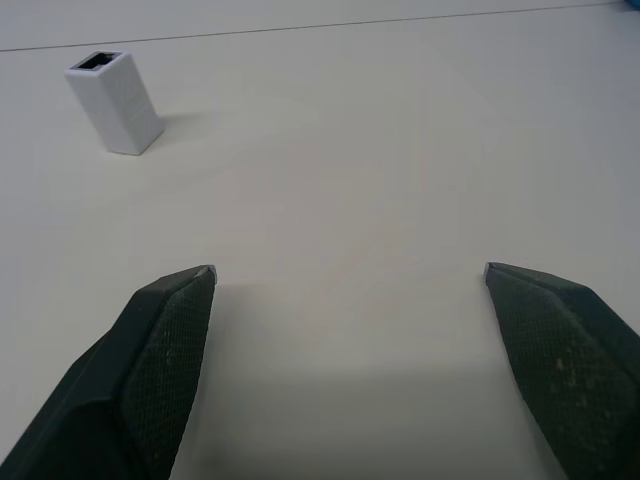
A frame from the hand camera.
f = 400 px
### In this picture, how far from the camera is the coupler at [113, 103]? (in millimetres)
It's 137 millimetres away.

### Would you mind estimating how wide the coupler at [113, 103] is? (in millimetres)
Somewhere near 23 millimetres.

